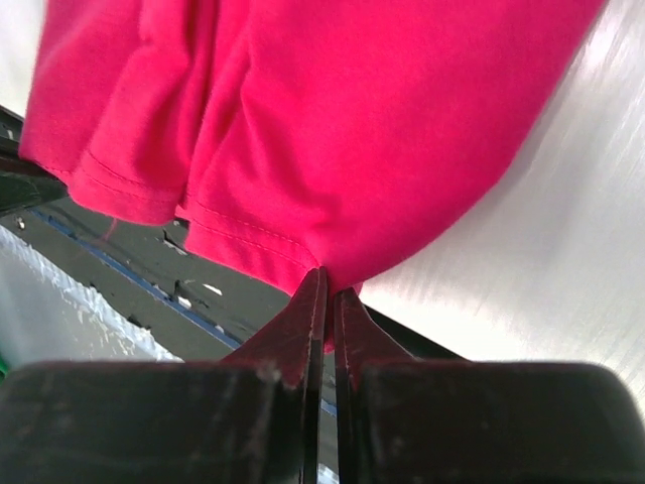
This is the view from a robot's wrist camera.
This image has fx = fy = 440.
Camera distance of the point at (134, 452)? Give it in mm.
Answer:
31 mm
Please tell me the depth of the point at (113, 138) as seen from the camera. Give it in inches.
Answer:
6.8 in
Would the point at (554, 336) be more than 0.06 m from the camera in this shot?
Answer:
yes
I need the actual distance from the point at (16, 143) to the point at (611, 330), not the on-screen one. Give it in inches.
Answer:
9.4 in
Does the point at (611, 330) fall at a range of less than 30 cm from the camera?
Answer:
yes
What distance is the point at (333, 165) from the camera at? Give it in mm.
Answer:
142 mm
